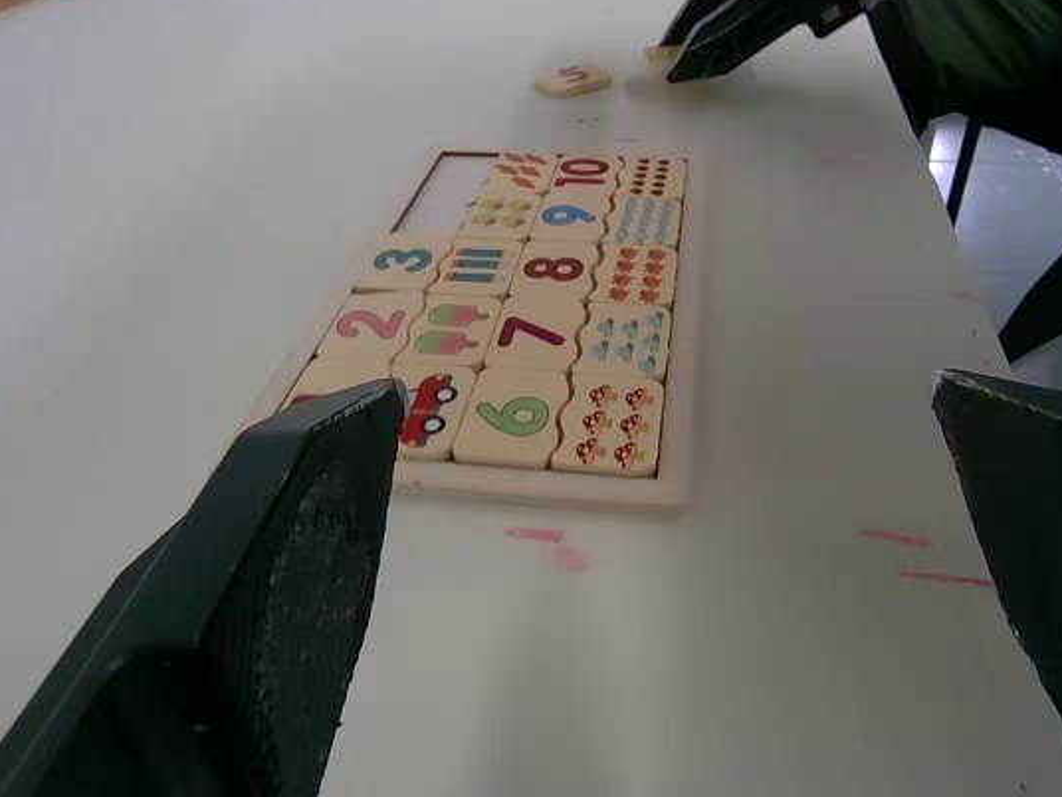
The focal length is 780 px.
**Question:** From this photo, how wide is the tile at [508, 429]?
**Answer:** 2.5 centimetres.

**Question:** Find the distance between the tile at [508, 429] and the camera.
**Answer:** 21.9 centimetres.

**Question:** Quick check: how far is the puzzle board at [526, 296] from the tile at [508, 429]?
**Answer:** 6.3 centimetres.

